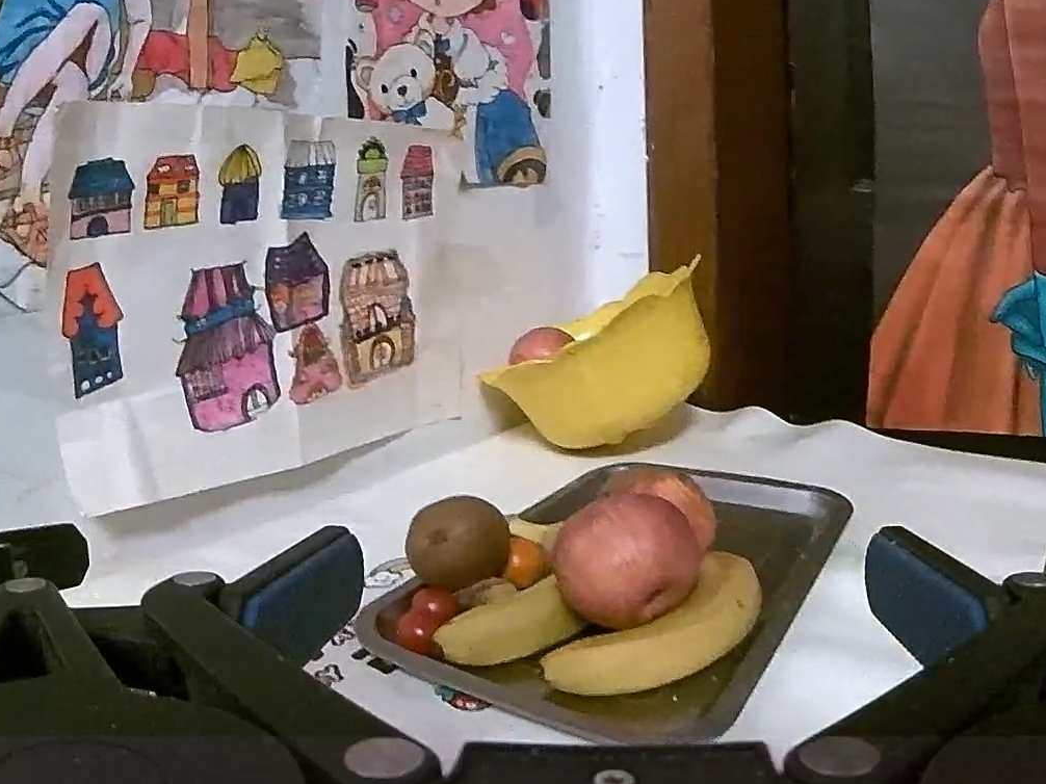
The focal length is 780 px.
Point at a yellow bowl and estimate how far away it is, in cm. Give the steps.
Location: (631, 359)
Edges: (529, 420), (701, 319)
Size in pixels = sqrt((701 - 529)^2 + (420 - 319)^2) = 199 px
Real size ≈ 16.8 cm
Depth = focal length * real size / size in pixels = 780 * 16.8 / 199 = 65.8 cm
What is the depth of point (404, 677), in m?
0.348
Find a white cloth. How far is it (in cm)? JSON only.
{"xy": [989, 510], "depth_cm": 51.5}
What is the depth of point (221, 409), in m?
0.487
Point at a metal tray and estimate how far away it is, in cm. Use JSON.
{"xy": [787, 528], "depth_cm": 51.0}
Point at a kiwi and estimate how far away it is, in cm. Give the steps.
Location: (458, 542)
Edges: (408, 561), (508, 522)
Size in pixels = sqrt((508 - 408)^2 + (561 - 522)^2) = 107 px
Real size ≈ 5.8 cm
Depth = focal length * real size / size in pixels = 780 * 5.8 / 107 = 42.3 cm
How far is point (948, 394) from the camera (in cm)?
94.1
